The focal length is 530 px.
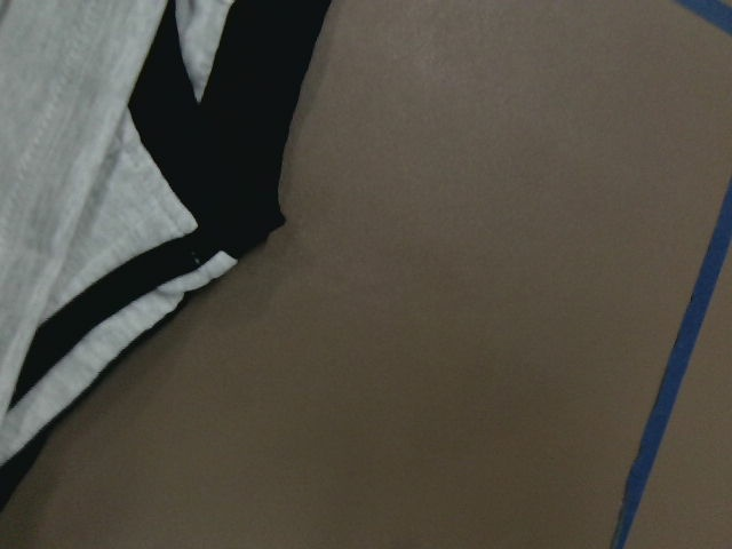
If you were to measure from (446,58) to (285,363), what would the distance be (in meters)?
0.122

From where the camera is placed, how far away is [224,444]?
0.588 feet

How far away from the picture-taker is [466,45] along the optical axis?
0.192 m

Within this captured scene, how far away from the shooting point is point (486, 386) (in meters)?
0.200

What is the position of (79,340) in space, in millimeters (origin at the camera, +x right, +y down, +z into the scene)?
(-88, 21, 161)

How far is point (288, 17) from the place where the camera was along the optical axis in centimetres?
17.5

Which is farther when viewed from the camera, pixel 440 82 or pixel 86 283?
pixel 440 82

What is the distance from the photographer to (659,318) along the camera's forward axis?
0.218 meters

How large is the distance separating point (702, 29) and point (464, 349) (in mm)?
165

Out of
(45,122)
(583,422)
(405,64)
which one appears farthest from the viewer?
(583,422)

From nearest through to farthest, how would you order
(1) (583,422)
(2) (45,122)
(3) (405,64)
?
1. (2) (45,122)
2. (3) (405,64)
3. (1) (583,422)

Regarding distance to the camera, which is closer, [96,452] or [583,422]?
[96,452]

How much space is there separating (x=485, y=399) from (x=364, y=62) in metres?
0.130

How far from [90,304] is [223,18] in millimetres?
100

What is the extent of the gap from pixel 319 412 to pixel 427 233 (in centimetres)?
7.4

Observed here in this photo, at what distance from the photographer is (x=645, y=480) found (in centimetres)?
22.0

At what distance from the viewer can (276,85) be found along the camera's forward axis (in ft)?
0.574

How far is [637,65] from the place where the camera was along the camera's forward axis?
0.686 ft

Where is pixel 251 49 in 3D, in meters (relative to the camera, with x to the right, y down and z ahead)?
(-0.038, -0.073, 0.172)

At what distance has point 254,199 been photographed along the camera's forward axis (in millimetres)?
174

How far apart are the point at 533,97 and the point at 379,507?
6.41 inches

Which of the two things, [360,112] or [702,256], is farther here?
[702,256]

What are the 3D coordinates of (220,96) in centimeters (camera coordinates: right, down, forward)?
(-4.7, -5.7, 17.1)
